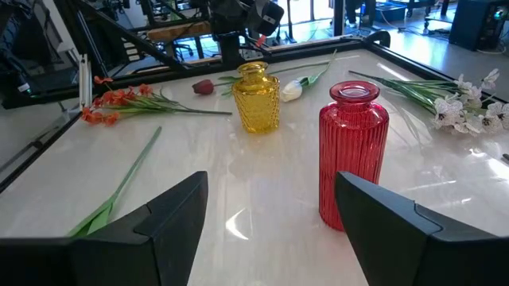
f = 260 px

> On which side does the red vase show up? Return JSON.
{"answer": "right"}
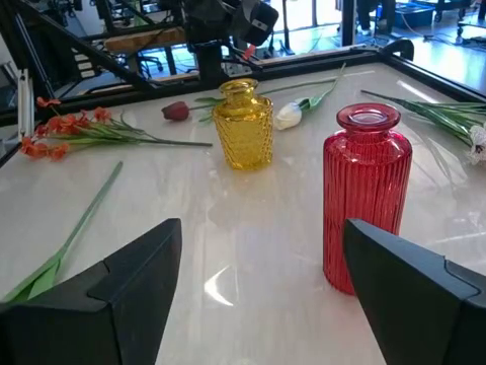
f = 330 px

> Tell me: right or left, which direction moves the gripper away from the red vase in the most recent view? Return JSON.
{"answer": "left"}
